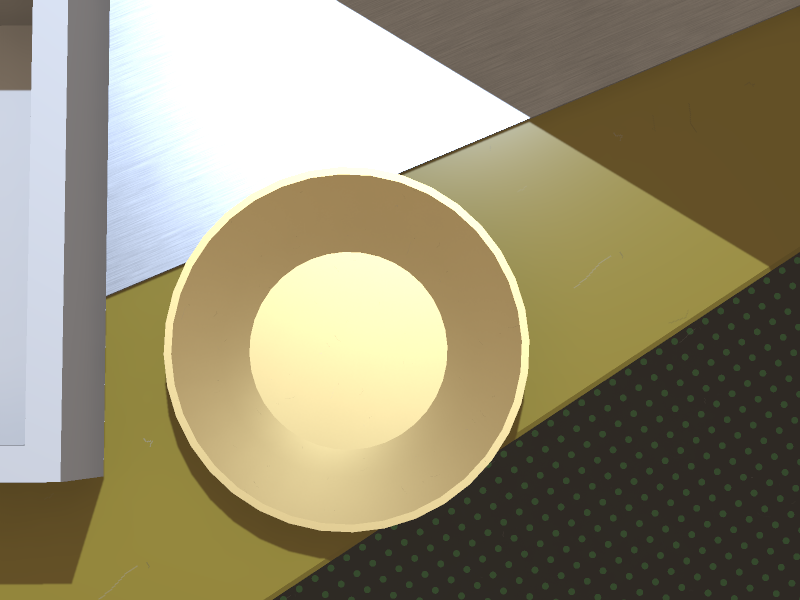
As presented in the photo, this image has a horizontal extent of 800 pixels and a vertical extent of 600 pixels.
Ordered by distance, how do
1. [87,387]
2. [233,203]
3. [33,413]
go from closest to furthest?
[33,413]
[87,387]
[233,203]

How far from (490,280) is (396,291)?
0.133ft

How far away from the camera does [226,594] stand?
602mm

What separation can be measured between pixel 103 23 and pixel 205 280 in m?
0.12

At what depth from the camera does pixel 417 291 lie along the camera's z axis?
1.996 ft

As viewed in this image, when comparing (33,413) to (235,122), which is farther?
(235,122)

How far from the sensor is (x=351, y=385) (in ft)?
1.99

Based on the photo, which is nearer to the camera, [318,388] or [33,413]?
[33,413]

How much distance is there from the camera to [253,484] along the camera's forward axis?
586 mm

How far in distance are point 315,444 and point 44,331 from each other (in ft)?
0.41

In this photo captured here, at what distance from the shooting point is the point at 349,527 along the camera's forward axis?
58.1 cm

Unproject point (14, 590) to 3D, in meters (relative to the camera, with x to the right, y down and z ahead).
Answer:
(-0.157, 0.118, 0.602)

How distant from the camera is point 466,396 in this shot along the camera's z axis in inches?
23.54

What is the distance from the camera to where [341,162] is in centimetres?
61.5

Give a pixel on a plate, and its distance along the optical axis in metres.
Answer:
(346, 349), 0.606 metres

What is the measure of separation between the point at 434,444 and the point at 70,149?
0.603 ft

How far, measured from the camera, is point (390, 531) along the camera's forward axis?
4.379 feet

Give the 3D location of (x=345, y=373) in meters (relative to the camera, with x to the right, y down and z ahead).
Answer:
(-0.022, 0.030, 0.605)
